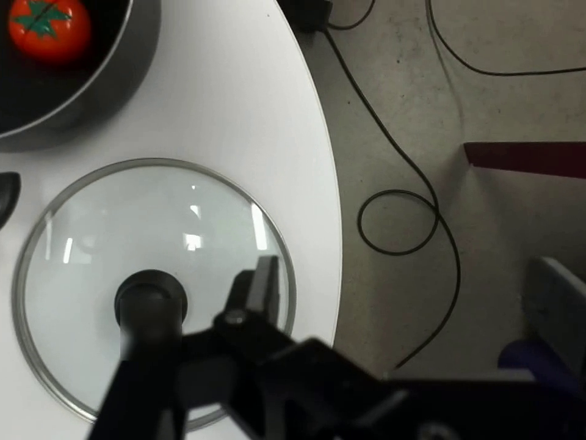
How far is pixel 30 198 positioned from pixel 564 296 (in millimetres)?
416

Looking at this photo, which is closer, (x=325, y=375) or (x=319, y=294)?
(x=325, y=375)

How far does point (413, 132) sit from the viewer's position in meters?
1.186

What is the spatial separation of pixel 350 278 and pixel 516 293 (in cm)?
46.5

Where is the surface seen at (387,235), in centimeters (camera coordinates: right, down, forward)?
(25.6, 4.2, 119.7)

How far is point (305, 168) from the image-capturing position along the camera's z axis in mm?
412

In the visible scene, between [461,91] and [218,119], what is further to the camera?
[461,91]

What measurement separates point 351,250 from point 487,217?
1.263ft

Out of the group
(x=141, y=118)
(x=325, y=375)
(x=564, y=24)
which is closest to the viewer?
(x=325, y=375)

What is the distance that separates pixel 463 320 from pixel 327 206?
0.956 metres

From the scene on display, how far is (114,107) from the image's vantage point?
0.370 meters

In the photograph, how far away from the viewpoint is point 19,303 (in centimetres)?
40.5

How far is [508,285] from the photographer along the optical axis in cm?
121.2

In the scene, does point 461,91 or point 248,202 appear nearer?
point 248,202

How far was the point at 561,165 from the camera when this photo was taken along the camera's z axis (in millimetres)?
796

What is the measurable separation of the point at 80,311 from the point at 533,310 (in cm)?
37.7

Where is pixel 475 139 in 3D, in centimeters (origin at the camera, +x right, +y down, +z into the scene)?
(49.6, -22.0, 119.3)

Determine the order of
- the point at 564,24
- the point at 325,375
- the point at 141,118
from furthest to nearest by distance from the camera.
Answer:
the point at 564,24, the point at 141,118, the point at 325,375

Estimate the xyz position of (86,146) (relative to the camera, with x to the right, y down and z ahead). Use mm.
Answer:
(-181, -65, 404)

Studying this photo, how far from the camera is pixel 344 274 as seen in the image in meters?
1.204

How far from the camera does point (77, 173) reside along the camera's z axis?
1.330 ft

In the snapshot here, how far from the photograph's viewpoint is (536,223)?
1207 mm
